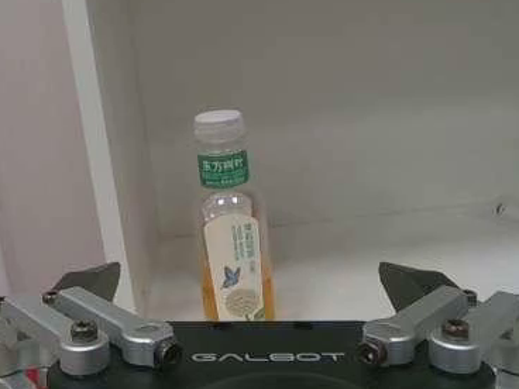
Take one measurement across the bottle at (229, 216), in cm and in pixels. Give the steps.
Physical span ≈ 5.4 cm
Opposite edges: (198, 219), (264, 213)
Span in the image = √((264 - 198)² + (219 - 213)²) = 66 px
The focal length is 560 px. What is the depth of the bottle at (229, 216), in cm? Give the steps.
Depth = focal length · physical span / span in the image = 560 · 5.4 / 66 = 45.8 cm
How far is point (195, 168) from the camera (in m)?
0.70
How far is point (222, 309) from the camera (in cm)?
46.1
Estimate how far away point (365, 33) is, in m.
0.67
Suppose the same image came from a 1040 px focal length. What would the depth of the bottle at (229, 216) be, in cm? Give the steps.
Depth = focal length · physical span / span in the image = 1040 · 5.4 / 66 = 85.1 cm
